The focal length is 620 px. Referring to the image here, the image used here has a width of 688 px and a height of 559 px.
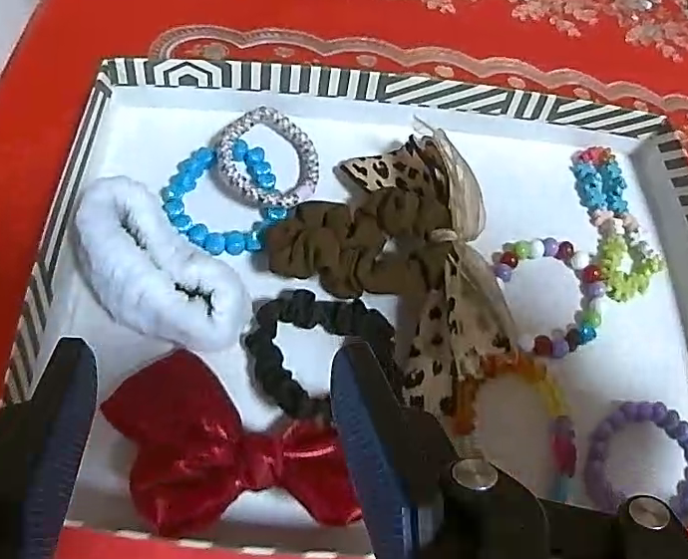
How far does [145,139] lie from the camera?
1.000ft

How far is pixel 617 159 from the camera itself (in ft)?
1.152

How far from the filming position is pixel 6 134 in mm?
300

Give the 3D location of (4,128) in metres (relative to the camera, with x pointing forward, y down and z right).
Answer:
(0.302, -0.084, -0.190)

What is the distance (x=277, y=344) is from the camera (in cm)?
26.2

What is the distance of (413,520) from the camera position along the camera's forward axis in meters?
0.080

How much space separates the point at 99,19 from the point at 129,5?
2.4cm

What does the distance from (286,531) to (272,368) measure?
67 mm

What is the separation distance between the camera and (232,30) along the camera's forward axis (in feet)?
1.194

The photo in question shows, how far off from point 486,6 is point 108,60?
0.282 meters

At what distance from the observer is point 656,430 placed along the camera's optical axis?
0.269 m

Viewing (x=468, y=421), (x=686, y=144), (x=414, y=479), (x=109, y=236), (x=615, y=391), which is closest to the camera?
(x=414, y=479)

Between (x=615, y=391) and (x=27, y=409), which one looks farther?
(x=615, y=391)

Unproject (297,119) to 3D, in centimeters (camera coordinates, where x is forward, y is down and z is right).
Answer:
(32.6, -8.7, -2.4)

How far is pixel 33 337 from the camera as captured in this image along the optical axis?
22.0 centimetres

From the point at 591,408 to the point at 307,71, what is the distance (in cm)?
21.6

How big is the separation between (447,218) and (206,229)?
11.0 centimetres

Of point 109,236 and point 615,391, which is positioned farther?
point 615,391

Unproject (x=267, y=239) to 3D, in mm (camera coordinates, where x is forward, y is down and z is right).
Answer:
(271, -18, -34)

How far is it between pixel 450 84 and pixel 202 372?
0.192m

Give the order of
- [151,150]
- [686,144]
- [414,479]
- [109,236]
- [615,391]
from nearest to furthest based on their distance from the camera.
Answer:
[414,479], [109,236], [615,391], [151,150], [686,144]

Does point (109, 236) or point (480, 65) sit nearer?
point (109, 236)

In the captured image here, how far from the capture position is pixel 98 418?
0.763 feet
